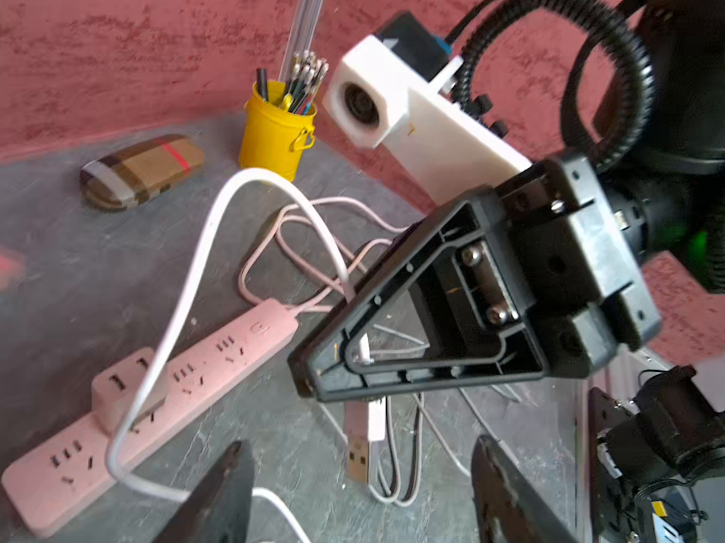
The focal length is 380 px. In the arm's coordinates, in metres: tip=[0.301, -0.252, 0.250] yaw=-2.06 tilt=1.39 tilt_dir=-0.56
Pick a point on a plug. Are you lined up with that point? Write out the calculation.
Plug: at (114, 386)
Where the gripper would land, going straight down: below the image
Gap right in the image ≈ -0.105 m
Gap up in the image ≈ 0.095 m
Image right, in the arm's axes = (cos(yaw), sin(yaw)) = (cos(-2.06), sin(-2.06)) = (-0.470, -0.883)
Image up, in the arm's axes = (-sin(yaw), cos(yaw)) = (0.883, -0.470)
Move = gap right · image right + gap up · image up = -0.105 · (-0.470, -0.883) + 0.095 · (0.883, -0.470) = (0.133, 0.048) m
Target = tip + move = (0.301, -0.252) + (0.133, 0.048) = (0.434, -0.204) m
Distance to move = √(0.133² + 0.048²) = 0.141 m
Lined up (within 0.02 m)? 0.141 ≥ 0.02, so no
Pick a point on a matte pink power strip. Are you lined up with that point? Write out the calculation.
Matte pink power strip: at (54, 481)
Where the gripper would land, going straight down: below the image
Gap right in the image ≈ -0.120 m
Gap up in the image ≈ 0.055 m
Image right, in the arm's axes = (cos(yaw), sin(yaw)) = (cos(-2.06), sin(-2.06)) = (-0.470, -0.883)
Image up, in the arm's axes = (-sin(yaw), cos(yaw)) = (0.883, -0.470)
Move = gap right · image right + gap up · image up = -0.120 · (-0.470, -0.883) + 0.055 · (0.883, -0.470) = (0.105, 0.080) m
Target = tip + move = (0.301, -0.252) + (0.105, 0.080) = (0.406, -0.172) m
Distance to move = √(0.105² + 0.080²) = 0.132 m
Lined up (within 0.02 m)? 0.132 ≥ 0.02, so no
